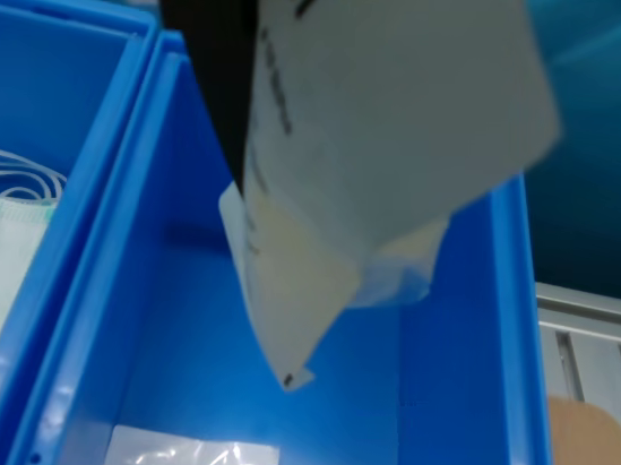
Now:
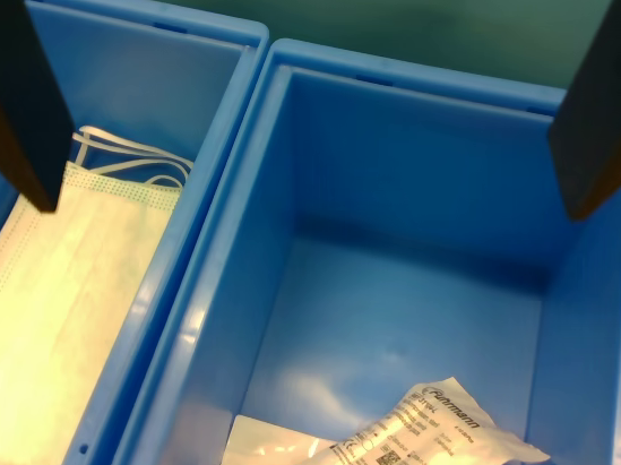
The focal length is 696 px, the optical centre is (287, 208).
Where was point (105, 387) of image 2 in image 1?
[1, 358]
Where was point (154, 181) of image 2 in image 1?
[9, 193]
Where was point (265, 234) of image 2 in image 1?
[151, 227]
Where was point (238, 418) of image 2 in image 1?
[117, 428]
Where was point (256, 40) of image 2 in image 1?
[144, 27]
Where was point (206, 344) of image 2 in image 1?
[107, 319]
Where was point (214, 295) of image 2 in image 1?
[117, 265]
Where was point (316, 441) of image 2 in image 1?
[199, 445]
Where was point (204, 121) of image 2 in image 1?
[75, 122]
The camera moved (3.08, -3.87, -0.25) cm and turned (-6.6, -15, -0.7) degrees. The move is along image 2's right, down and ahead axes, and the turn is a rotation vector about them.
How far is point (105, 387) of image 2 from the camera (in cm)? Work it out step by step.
Match in image 1: (1, 358)
Lens distortion: small
With the camera's turn undone = (1, 358) rotated by (6.6, 15, 0.7) degrees = (199, 266)
Disparity in y = 266 - 387 = -121 px
Pixels from centre = 266 - 208 = 58 px
Depth = (focal length * move down - pixels from centre * move ahead) / disparity = (696 * (-3.87) - 58 * (-0.25)) / (-121) = (-2693.52 - (-14.5)) / (-121) = -2679.02 / (-121) = 22.1 cm
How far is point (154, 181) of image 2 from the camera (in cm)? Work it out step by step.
Match in image 1: (9, 193)
Lens distortion: small
With the camera's turn undone = (9, 193) rotated by (6.6, 15, 0.7) degrees = (204, 113)
Disparity in y = 113 - 181 = -68 px
Pixels from centre = 113 - 208 = -95 px
Depth = (focal length * move down - pixels from centre * move ahead) / disparity = (696 * (-3.87) - (-95) * (-0.25)) / (-68) = (-2693.52 - 23.75) / (-68) = -2717.27 / (-68) = 40.0 cm
